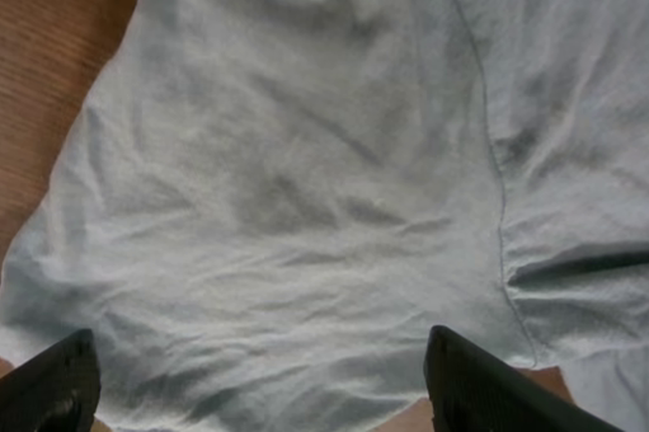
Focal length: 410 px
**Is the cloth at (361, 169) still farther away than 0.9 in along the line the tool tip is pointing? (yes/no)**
yes

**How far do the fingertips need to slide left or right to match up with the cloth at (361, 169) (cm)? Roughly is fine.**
Close to 3 cm right.

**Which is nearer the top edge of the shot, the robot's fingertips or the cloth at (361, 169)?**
The cloth at (361, 169) is closer to the top edge than the robot's fingertips.

